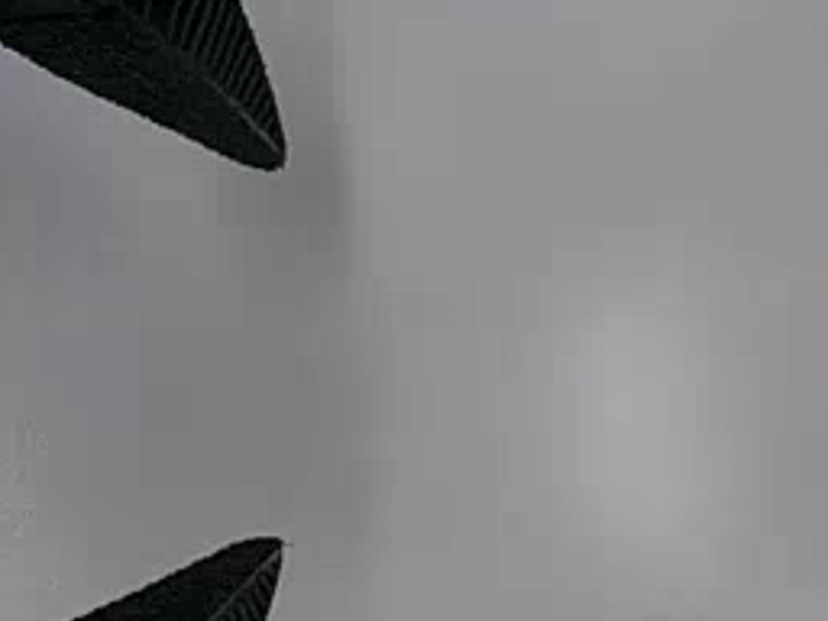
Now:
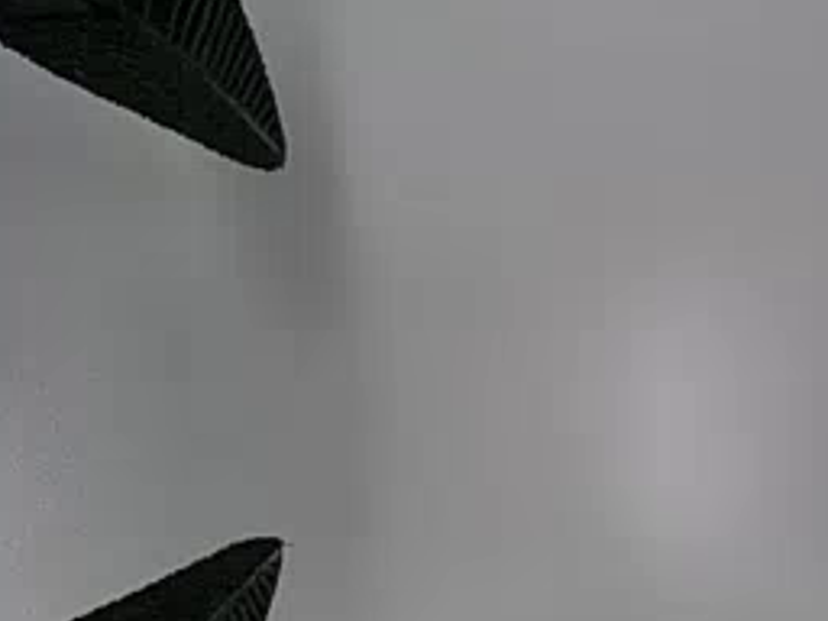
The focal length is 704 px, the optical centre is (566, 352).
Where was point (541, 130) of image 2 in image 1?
[503, 156]
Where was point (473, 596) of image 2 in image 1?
[438, 587]
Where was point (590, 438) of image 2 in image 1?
[547, 438]
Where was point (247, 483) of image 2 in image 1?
[225, 481]
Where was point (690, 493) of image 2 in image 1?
[642, 489]
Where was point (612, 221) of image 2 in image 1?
[568, 238]
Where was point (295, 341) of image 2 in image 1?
[273, 349]
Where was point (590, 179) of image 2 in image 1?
[547, 200]
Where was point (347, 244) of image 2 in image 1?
[322, 259]
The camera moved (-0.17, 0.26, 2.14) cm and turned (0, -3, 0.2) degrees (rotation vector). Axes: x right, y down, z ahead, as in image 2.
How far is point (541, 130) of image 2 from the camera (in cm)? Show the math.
In image 1: (503, 156)
Lens distortion: small
Without the rotation = (503, 156) rotated by (0, 3, -0.2) degrees = (539, 157)
Disparity in y = 157 − 130 = 27 px
Pixels from centre = 157 − 352 = -195 px
Depth = (focal length × move down − pixels from centre × move ahead) / disparity = (704 × 0.26 − (-195) × 2.14) / 27 = (183.04 − (-417.3)) / 27 = 600.34 / 27 = 22.2 cm
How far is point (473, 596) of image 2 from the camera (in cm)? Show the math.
In image 1: (438, 587)
Lens distortion: small
Without the rotation = (438, 587) rotated by (0, 3, -0.2) degrees = (477, 585)
Disparity in y = 585 − 596 = -11 px
Pixels from centre = 585 − 352 = 233 px
Depth = (focal length × move down − pixels from centre × move ahead) / disparity = (704 × 0.26 − 233 × 2.14) / (-11) = (183.04 − 498.62) / (-11) = -315.58 / (-11) = 28.7 cm
